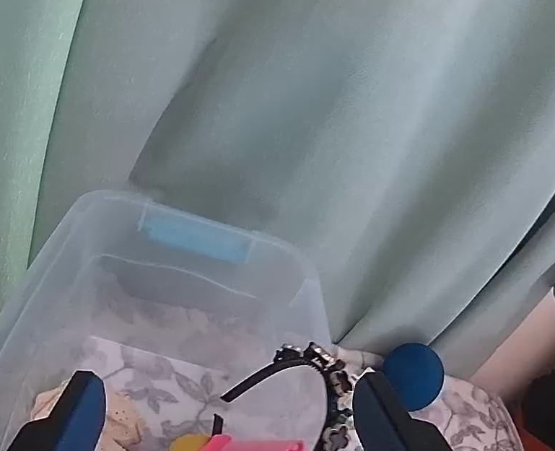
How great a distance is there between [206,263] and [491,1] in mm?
346

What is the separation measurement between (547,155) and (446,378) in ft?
1.169

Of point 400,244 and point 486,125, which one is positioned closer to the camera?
point 486,125

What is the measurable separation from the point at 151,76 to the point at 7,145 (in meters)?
0.125

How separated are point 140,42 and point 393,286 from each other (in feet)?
1.141

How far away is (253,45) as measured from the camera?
13.15 inches

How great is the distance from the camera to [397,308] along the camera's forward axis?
1.585ft

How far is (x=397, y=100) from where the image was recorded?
1.163 feet

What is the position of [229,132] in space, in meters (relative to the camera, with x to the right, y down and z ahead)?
(-0.039, -0.079, 0.373)

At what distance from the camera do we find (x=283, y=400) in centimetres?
30.6

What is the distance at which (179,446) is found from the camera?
0.943ft

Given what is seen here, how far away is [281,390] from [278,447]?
0.285 feet

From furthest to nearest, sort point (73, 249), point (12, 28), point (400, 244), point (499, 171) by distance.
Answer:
point (400, 244) → point (499, 171) → point (73, 249) → point (12, 28)

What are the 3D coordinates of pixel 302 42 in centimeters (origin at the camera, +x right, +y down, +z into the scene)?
(2.1, -14.1, 32.4)

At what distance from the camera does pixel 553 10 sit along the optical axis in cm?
31.3

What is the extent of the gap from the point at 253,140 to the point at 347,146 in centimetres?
8.0

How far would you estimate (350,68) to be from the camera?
333mm

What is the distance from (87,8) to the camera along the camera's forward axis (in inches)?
11.20

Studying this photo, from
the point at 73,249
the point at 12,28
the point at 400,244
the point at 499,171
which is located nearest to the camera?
the point at 12,28

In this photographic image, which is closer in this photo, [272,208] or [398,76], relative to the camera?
[398,76]

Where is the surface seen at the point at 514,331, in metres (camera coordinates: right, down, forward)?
(0.332, 0.138, 0.545)

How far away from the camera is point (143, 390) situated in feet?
1.278

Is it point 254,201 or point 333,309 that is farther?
point 333,309
